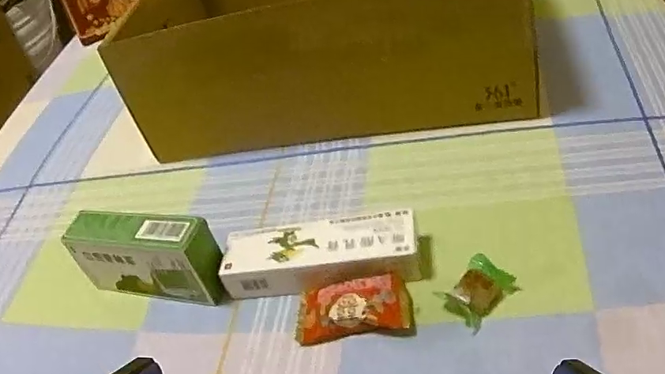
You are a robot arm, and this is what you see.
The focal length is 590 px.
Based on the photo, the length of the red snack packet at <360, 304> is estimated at 0.07 m.
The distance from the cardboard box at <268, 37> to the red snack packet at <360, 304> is 0.21 m.
